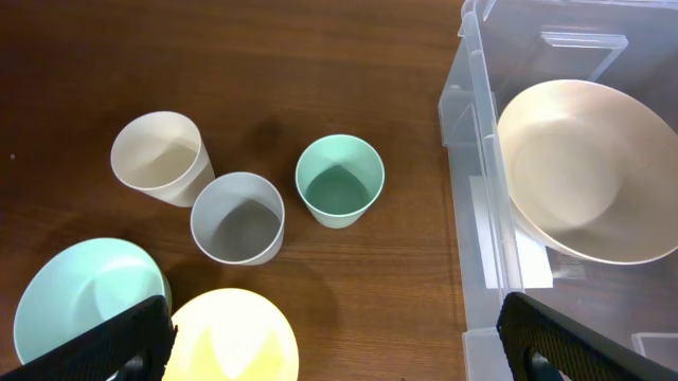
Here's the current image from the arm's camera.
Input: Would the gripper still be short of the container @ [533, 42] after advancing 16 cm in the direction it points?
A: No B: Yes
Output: B
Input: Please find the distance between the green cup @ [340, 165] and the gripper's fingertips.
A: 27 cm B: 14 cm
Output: A
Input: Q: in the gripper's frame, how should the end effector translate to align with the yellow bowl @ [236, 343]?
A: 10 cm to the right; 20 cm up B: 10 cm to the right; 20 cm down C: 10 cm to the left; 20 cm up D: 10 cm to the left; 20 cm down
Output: D
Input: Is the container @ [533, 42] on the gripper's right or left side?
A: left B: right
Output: B
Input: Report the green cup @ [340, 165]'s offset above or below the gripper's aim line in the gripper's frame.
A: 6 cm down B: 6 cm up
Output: A
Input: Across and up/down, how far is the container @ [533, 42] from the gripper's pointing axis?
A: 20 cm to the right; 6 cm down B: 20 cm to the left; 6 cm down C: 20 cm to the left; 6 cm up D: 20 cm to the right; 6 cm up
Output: D
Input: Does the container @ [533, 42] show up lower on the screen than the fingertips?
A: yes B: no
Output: B
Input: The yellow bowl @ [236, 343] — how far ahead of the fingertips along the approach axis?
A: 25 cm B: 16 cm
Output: B
